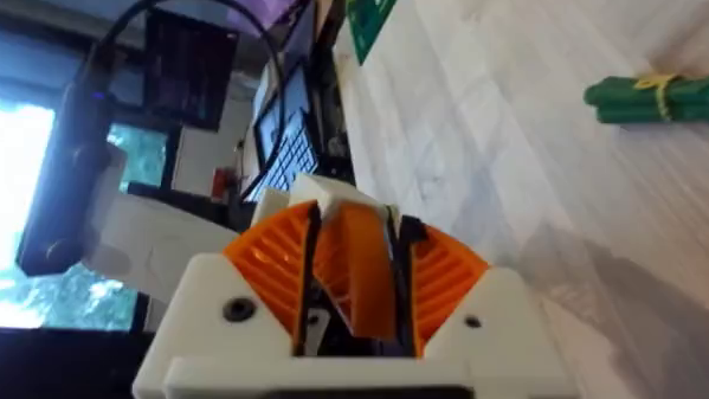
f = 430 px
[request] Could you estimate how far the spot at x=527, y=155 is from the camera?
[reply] approx. 0.322 m
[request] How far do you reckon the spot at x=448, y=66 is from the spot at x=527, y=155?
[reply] approx. 0.162 m
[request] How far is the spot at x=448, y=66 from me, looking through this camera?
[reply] approx. 0.442 m
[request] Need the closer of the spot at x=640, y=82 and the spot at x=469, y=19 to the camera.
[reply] the spot at x=640, y=82
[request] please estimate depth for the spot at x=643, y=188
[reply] approx. 0.239 m
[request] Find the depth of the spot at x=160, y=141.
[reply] approx. 2.888 m
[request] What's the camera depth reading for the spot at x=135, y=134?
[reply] approx. 2.847 m
